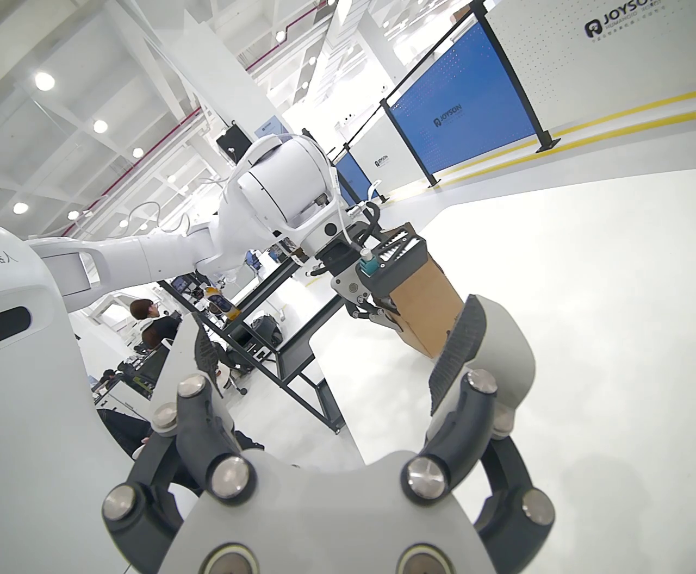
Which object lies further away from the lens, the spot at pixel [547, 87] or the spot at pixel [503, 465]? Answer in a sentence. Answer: Checking the spot at pixel [547, 87] against the spot at pixel [503, 465], the farther from the camera turns out to be the spot at pixel [547, 87].
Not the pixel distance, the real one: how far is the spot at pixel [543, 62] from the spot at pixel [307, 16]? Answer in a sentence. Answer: Going straight from the spot at pixel [543, 62] to the spot at pixel [307, 16] covers 12.2 feet.
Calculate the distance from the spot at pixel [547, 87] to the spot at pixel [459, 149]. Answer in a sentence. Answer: The spot at pixel [547, 87] and the spot at pixel [459, 149] are 3.5 feet apart.
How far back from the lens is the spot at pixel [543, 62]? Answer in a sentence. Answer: From the viewpoint of this photo, the spot at pixel [543, 62] is 5.8 feet away.
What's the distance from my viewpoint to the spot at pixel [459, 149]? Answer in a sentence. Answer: The estimated depth of the spot at pixel [459, 149] from the camera is 9.4 feet.
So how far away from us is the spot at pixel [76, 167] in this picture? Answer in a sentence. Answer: The depth at the spot at pixel [76, 167] is 10.9 feet.
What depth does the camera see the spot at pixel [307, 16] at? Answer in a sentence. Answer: In camera coordinates, the spot at pixel [307, 16] has a depth of 12.1 feet.
